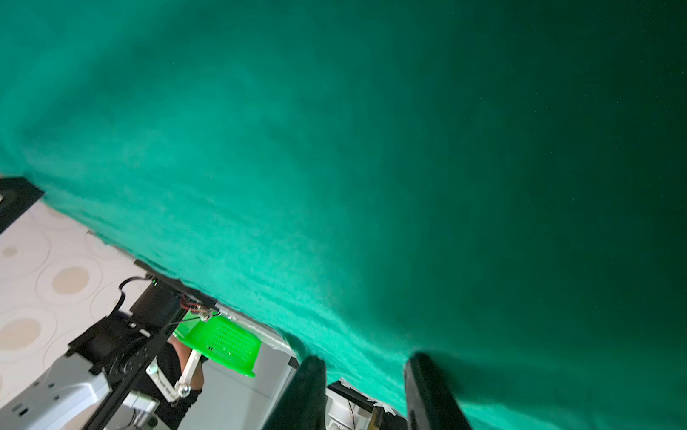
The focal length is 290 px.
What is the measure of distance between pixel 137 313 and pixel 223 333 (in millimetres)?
436

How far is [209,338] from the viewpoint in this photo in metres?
0.87

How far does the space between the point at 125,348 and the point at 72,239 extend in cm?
34.7

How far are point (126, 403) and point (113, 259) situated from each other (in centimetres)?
45.1

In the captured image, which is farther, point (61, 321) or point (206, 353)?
point (206, 353)

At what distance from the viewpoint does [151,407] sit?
94.9 centimetres

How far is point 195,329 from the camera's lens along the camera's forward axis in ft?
2.87

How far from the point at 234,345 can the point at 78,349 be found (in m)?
0.49

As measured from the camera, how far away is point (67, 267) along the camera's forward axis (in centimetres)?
66.4

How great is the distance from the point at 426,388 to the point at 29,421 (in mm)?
538

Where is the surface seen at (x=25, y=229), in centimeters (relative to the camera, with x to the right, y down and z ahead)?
(-61.3, 2.5, 60.6)

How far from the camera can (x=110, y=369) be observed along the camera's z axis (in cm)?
45.5

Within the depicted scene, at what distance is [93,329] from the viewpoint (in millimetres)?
469

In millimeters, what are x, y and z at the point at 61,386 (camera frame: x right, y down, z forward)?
(-370, 209, 415)

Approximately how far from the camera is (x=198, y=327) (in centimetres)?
87.8

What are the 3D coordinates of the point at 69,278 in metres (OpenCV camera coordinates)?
(-0.587, 0.127, 0.670)

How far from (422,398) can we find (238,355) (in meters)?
0.95

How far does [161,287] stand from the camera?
0.51 m

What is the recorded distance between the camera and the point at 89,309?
0.71 metres
